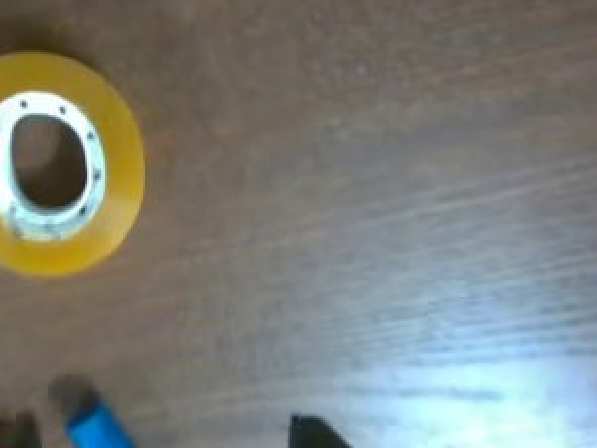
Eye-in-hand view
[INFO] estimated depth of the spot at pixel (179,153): 180 mm
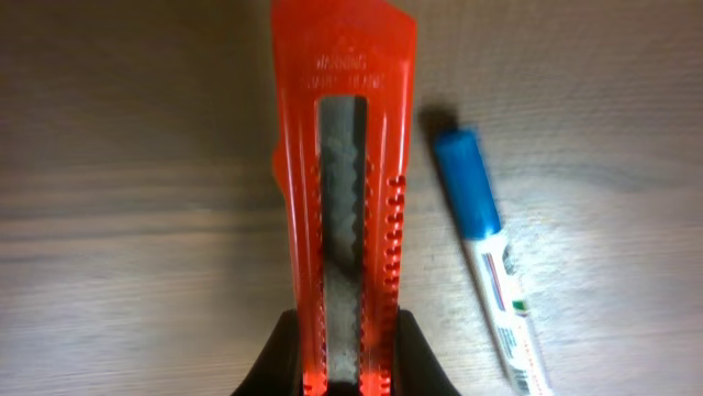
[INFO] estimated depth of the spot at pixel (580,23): 115 mm
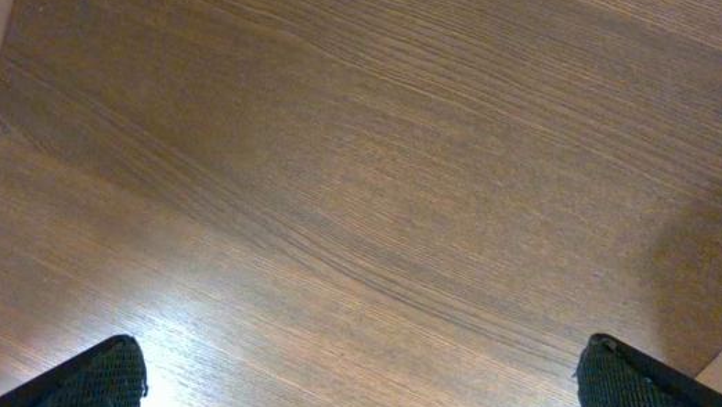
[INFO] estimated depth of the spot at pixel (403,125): 359 mm
